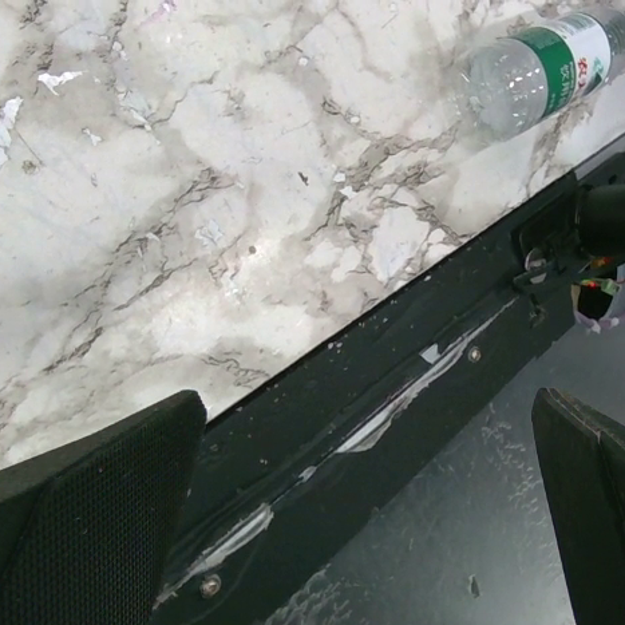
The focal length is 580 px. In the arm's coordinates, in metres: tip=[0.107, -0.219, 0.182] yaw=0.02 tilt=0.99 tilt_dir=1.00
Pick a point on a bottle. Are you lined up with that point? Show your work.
Bottle: pixel (541, 67)
Going straight down, the gripper lands at: (139, 336)
Gap right in the image: about 0.238 m
Gap up in the image: about 0.163 m
Image right, in the arm's axes = (cos(yaw), sin(yaw)) = (cos(0.02), sin(0.02)) = (1.000, 0.020)
Image up, in the arm's axes = (-sin(yaw), cos(yaw)) = (-0.020, 1.000)
Move = gap right * image right + gap up * image up = 0.238 * (1.000, 0.020) + 0.163 * (-0.020, 1.000) = (0.235, 0.168) m
Target = tip + move = (0.107, -0.219) + (0.235, 0.168) = (0.342, -0.051) m
Distance to move = sqrt(0.235^2 + 0.168^2) = 0.289 m
Lined up (within 0.02 m)? 0.289 >= 0.02, so no
